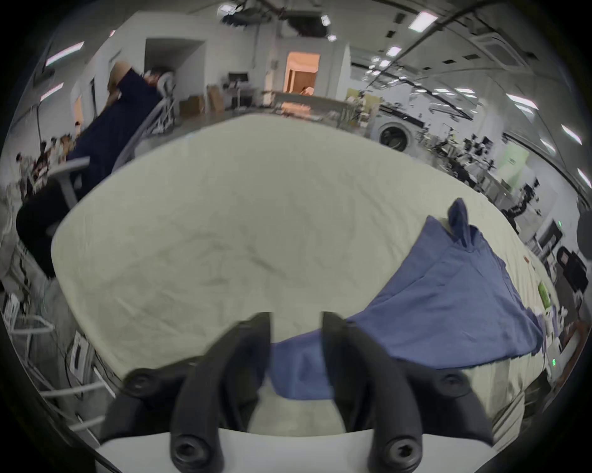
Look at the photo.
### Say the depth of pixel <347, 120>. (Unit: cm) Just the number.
507.2

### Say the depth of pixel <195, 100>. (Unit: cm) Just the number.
335.5

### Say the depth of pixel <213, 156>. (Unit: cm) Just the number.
36.9

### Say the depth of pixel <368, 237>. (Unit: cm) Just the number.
25.9

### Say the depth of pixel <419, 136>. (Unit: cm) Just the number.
150.3

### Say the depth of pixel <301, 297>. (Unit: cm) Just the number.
17.6

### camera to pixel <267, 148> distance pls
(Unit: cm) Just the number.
44.7

